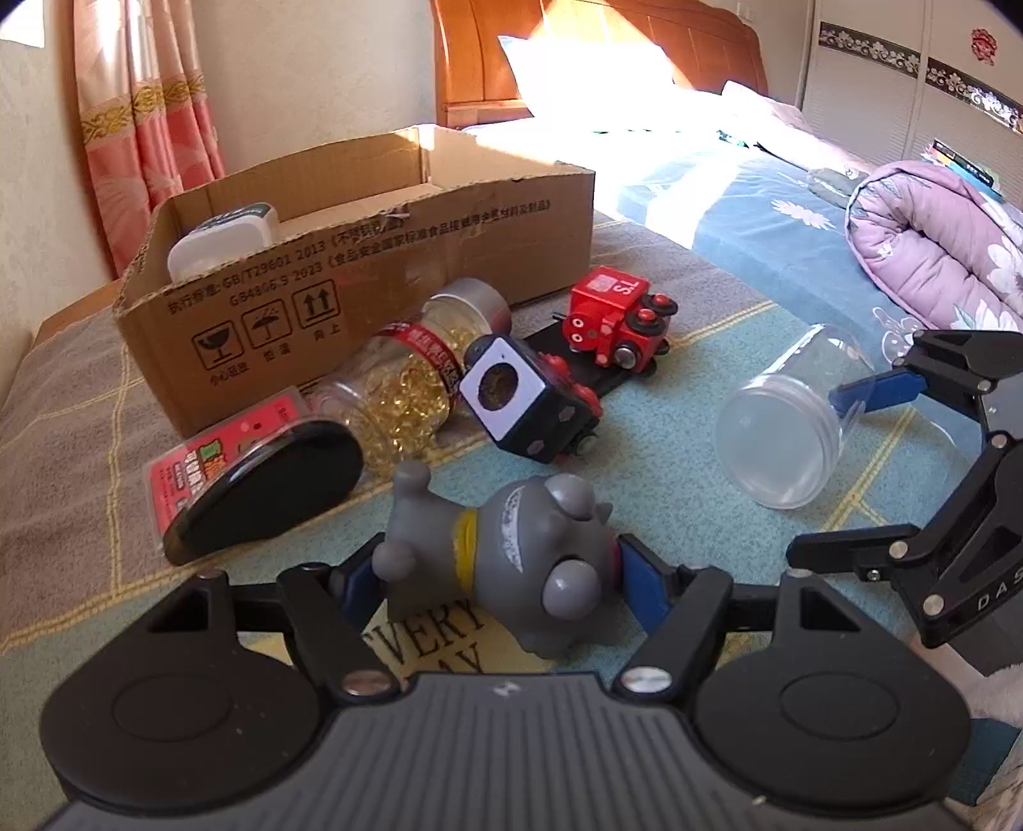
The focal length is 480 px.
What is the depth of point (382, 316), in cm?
21.8
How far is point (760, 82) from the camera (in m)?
1.62
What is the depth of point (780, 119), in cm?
117.4
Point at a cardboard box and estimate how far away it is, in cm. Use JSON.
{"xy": [389, 217], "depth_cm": 18.7}
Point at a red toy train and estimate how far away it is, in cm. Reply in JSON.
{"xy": [612, 318], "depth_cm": 20.5}
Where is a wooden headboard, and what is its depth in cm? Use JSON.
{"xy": [708, 44], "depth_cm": 140.0}
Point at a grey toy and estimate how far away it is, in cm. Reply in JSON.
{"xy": [534, 555], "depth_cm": 11.8}
